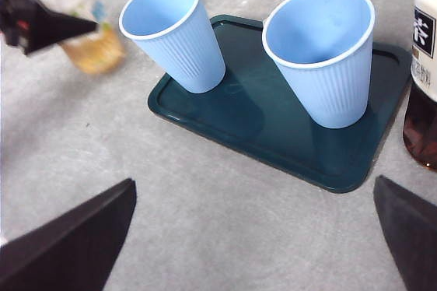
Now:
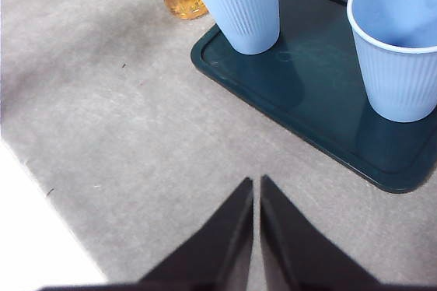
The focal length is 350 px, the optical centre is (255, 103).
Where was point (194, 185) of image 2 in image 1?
[164, 224]
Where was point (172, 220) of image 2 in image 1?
[147, 261]
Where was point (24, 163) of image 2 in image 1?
[2, 236]
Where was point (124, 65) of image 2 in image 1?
[87, 125]
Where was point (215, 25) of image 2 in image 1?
[165, 72]
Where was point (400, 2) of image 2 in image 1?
[312, 25]
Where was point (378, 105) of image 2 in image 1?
[315, 117]
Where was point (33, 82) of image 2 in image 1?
[3, 156]
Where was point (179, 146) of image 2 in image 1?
[146, 190]
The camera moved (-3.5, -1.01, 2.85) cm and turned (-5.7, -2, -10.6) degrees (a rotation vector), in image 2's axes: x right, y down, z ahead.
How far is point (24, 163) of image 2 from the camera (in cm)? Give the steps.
Match in image 1: (2, 236)
Lens distortion: small
Corrected for the turn = (2, 236) rotated by (5.7, 2, 10.6) degrees = (10, 150)
Disparity in x = 10 - 24 = -14 px
Pixels from centre = 10 - 255 = -245 px
Depth = (focal length × move right - pixels from centre × move ahead) / disparity = (350 × (-3.5) - (-245) × 2.85) / (-14) = (-1225 - (-698.25)) / (-14) = -526.75 / (-14) = 37.6 cm
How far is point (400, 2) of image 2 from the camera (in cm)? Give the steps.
Match in image 1: (312, 25)
Lens distortion: small
Corrected for the turn = (312, 25) rotated by (5.7, 2, 10.6) degrees = (343, 1)
Disparity in x = 343 - 400 = -57 px
Pixels from centre = 343 - 255 = 88 px
Depth = (focal length × move right - pixels from centre × move ahead) / disparity = (350 × (-3.5) - 88 × 2.85) / (-57) = (-1225 - 250.8) / (-57) = -1475.8 / (-57) = 25.9 cm
